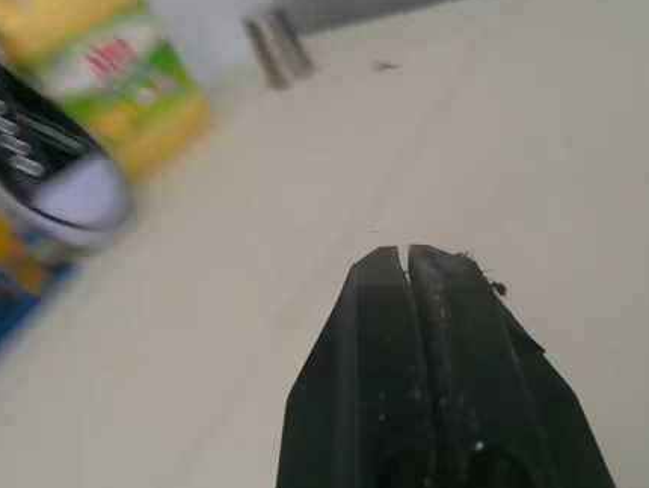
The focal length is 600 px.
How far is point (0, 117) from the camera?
0.43 m

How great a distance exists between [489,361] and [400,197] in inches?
11.30

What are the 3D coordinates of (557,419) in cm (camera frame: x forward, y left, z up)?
(6.2, -2.5, -1.9)

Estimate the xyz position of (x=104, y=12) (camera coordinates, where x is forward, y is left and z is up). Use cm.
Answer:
(50.3, 18.6, 19.7)

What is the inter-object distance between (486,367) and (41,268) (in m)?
0.50

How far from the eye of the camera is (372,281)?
8.1 centimetres

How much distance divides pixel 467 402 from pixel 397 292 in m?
0.02

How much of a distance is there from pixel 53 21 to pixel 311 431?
0.51 m

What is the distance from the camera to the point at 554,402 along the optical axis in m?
0.06

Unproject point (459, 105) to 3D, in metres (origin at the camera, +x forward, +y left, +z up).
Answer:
(0.410, -0.096, 0.098)

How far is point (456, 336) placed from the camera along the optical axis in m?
0.07

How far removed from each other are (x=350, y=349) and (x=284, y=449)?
0.042ft

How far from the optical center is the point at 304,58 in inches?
24.04

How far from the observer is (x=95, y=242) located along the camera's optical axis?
19.13 inches

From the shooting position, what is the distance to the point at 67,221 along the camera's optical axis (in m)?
0.46

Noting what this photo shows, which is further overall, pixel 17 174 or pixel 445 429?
pixel 17 174

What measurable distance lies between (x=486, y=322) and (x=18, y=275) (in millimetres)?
492

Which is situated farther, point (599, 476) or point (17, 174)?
point (17, 174)

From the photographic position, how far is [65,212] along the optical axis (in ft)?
1.52

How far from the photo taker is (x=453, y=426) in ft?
0.20
